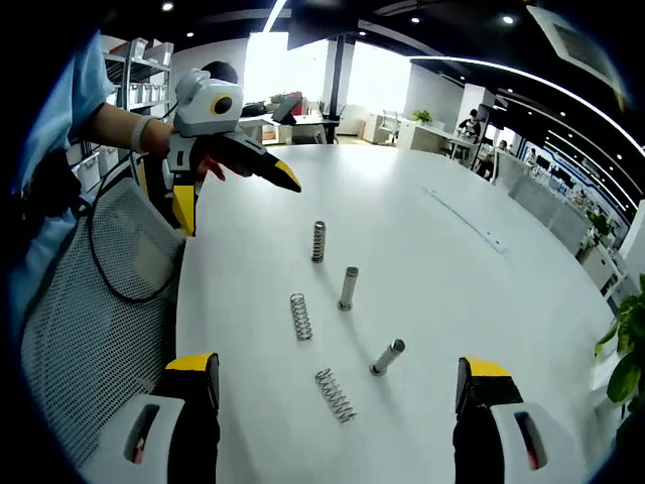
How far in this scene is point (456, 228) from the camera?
40.7 centimetres

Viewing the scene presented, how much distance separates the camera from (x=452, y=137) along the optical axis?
2.80 meters

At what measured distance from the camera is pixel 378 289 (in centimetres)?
26.5

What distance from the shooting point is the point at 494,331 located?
0.729 ft

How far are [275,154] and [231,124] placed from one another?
490 millimetres

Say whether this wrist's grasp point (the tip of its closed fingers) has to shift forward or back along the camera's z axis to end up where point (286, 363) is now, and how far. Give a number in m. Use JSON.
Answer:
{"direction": "forward", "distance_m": 0.059}

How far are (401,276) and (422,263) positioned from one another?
53mm

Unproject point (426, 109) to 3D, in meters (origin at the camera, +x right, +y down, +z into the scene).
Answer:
(2.338, -3.719, 3.995)

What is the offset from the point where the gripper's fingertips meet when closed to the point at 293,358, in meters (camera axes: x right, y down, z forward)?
(-0.042, 0.035, 0.064)

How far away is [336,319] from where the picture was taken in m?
0.23

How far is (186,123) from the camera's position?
14.9 cm

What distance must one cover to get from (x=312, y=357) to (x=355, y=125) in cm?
500.9

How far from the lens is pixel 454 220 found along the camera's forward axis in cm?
43.3

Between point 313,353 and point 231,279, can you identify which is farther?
point 231,279

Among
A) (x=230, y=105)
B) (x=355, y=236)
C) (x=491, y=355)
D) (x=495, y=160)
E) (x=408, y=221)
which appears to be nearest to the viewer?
(x=230, y=105)

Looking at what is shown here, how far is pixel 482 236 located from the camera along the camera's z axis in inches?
15.75

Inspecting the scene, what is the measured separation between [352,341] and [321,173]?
1.467ft

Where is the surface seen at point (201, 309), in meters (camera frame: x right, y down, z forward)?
(-0.154, 0.059, 0.212)

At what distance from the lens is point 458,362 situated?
192 mm

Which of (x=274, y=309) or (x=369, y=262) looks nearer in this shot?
(x=274, y=309)

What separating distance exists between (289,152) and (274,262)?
1.783 feet

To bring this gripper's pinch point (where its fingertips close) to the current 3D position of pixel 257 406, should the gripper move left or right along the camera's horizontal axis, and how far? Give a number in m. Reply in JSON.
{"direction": "left", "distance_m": 0.071}

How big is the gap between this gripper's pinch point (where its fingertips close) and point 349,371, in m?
0.08

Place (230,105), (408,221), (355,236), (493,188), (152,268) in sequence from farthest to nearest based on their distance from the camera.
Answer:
(493,188), (408,221), (355,236), (152,268), (230,105)

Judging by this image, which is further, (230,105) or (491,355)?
(491,355)

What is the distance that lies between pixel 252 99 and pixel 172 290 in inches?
171.01

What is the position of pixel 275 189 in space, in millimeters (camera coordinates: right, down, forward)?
(-126, -154, 443)
